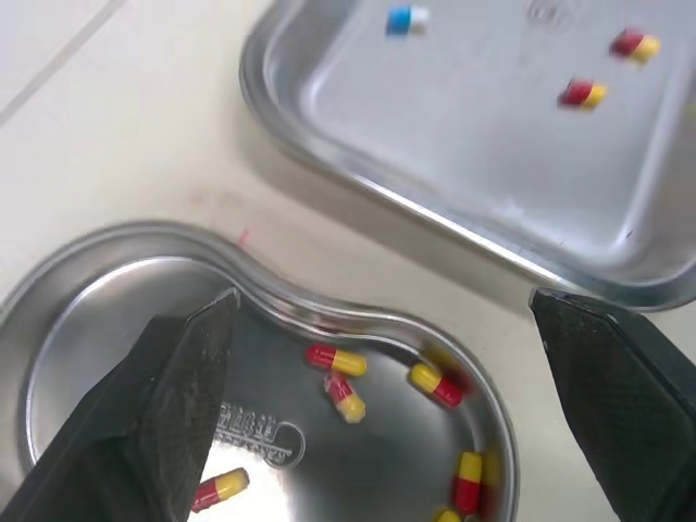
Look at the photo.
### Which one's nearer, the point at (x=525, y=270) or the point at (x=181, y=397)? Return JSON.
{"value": "point at (x=181, y=397)"}

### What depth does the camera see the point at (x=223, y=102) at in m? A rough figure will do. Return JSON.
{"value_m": 0.20}

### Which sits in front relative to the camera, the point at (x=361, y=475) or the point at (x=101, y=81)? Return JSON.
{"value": "point at (x=361, y=475)"}

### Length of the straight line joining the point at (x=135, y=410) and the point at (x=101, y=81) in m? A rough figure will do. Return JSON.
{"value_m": 0.21}

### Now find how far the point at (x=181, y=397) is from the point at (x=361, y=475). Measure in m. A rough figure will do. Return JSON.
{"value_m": 0.10}

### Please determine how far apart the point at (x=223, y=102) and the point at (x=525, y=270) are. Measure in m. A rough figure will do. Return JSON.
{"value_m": 0.16}

